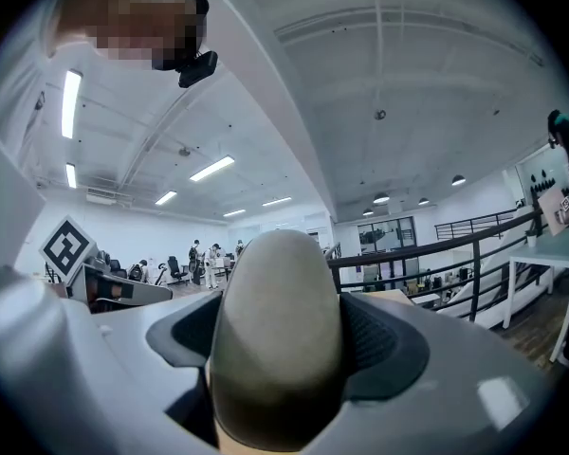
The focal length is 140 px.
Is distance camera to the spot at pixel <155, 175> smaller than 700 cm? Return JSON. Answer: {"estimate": true}
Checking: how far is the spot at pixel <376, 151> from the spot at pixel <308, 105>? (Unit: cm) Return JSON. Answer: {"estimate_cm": 261}
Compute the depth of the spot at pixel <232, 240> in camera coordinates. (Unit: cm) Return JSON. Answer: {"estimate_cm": 641}
